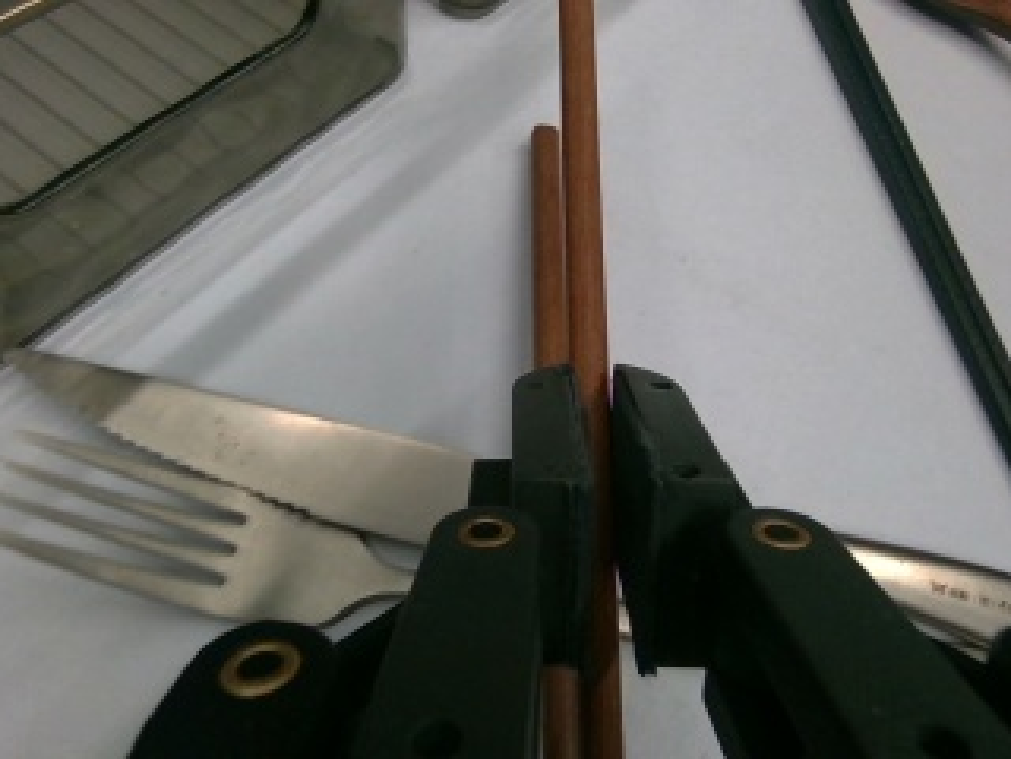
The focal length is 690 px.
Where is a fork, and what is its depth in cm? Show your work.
Location: (263, 564)
Edges: (178, 601), (212, 483)
Size in pixels = sqrt((212 - 178)^2 + (601 - 483)^2) = 123 px
Physical size: about 2.3 cm
Depth = focal length * physical size / size in pixels = 690 * 2.3 / 123 = 12.9 cm
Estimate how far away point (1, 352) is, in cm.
14.1
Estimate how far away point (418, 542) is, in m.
0.14
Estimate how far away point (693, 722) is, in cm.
12.0
